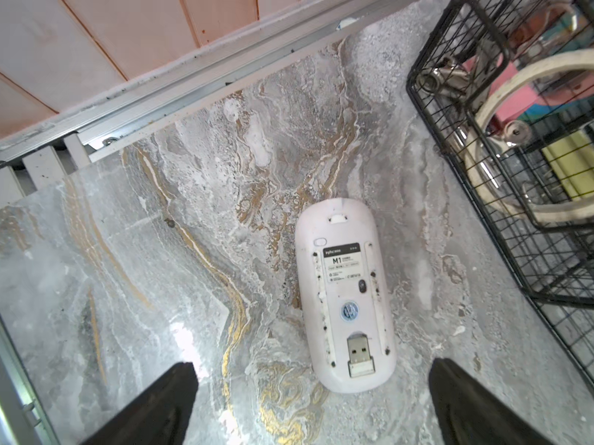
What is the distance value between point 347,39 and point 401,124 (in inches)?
3.10

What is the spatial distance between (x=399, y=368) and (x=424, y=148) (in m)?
0.151

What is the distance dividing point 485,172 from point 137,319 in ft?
0.806

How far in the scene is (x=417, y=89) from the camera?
7.41 inches

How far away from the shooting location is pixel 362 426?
0.509 feet

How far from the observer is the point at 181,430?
8.4cm

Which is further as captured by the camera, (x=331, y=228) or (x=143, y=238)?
(x=143, y=238)

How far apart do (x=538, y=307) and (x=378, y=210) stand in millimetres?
133

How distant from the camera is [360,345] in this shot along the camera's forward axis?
14.1 centimetres

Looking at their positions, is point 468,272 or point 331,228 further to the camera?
point 468,272

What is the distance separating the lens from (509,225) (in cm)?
17.6

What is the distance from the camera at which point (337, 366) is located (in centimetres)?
13.9

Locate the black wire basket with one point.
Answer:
(588, 270)

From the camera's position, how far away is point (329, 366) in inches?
5.50

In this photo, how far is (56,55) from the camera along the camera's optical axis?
0.178m

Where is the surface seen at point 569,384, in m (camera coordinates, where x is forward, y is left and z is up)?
(0.162, -0.194, -0.107)

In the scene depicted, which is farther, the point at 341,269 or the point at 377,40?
the point at 377,40

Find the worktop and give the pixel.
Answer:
(117, 270)

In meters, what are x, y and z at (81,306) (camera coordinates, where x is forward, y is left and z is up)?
(0.162, 0.132, -0.048)
